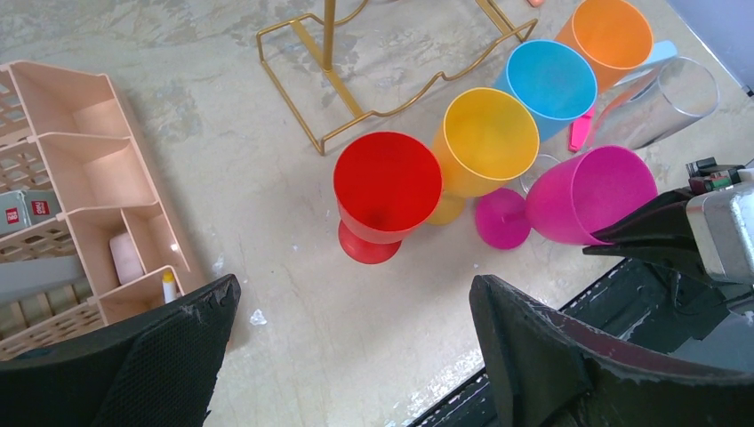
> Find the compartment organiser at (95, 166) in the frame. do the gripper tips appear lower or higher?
In the frame, the gripper tips appear lower than the compartment organiser at (95, 166).
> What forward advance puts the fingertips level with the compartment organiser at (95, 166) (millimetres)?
About 228 millimetres.
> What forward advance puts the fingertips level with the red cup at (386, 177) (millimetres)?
About 181 millimetres.
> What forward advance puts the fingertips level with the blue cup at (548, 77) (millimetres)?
About 273 millimetres.
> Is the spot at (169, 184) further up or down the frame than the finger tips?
In the frame, the spot at (169, 184) appears further up.
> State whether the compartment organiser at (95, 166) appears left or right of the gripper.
Left.
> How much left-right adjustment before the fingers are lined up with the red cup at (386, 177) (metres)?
My estimate is 0.011 metres to the right.
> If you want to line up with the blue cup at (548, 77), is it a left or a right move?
I'm going with right.
